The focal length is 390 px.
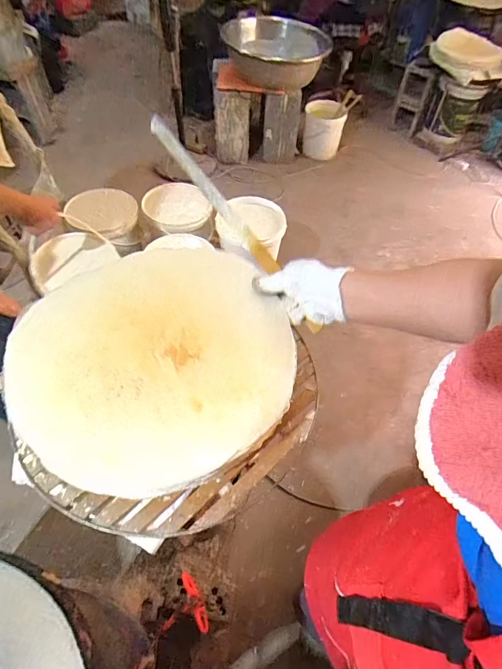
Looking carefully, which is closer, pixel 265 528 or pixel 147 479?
pixel 147 479

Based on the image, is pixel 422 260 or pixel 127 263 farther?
pixel 422 260

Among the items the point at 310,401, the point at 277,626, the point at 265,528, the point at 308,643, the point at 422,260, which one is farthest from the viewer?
the point at 422,260

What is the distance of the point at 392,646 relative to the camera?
13.88 inches

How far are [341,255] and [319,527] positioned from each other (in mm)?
1478

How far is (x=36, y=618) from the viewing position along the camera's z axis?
38.5 cm

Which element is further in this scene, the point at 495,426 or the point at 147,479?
the point at 147,479

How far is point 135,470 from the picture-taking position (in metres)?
0.44

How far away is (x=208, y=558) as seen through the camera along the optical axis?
3.849 ft

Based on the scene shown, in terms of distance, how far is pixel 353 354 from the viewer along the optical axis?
5.437ft

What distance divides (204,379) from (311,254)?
5.998 feet

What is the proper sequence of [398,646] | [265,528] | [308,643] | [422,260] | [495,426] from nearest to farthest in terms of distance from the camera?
[495,426]
[398,646]
[308,643]
[265,528]
[422,260]

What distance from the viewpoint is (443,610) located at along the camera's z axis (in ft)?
0.99

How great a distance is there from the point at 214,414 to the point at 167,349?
0.394ft

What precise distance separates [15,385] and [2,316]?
2.091ft

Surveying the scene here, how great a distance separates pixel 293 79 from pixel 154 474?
99.98 inches

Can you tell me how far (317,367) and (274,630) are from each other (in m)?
0.94

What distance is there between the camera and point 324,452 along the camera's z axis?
4.593 feet

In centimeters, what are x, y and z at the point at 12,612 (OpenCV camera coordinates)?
(-25.3, 29.5, 38.7)

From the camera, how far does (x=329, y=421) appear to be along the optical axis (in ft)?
4.90

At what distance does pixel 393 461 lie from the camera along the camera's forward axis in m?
1.42

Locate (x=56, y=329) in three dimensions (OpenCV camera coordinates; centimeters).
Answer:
(-27.0, -0.4, 54.8)

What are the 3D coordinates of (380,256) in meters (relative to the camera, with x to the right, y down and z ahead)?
(0.720, -0.422, 2.199)
